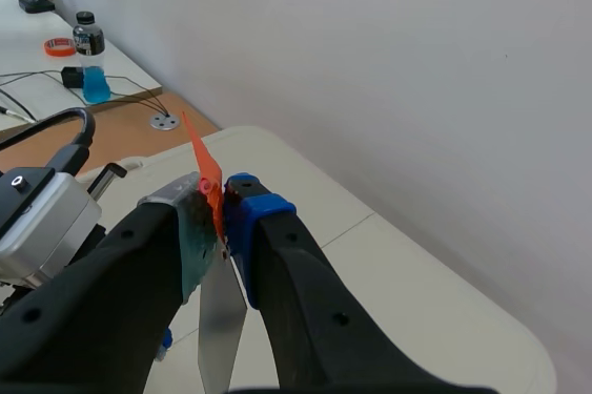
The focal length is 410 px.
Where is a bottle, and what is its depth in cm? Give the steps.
Position in the image: (88, 35)
Edge pixels: (84, 12), (100, 102)
Size in the image = √((100 − 84)² + (102 − 12)²) = 91 px
Actual size ≈ 22.1 cm
Depth = focal length × actual size ÷ size in the image = 410 × 22.1 ÷ 91 = 99.6 cm
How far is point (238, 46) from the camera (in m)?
0.880
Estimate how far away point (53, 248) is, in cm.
16.2
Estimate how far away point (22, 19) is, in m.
1.356
